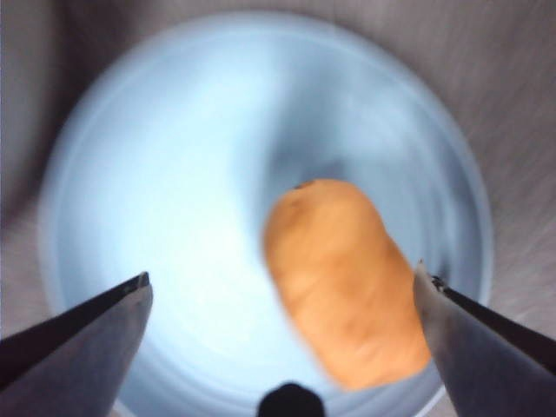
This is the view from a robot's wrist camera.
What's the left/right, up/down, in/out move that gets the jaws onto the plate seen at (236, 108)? 2.3 cm left, then 4.8 cm up, then 8.1 cm forward
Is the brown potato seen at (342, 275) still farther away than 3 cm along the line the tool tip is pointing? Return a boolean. false
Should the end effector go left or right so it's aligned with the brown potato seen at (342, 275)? right
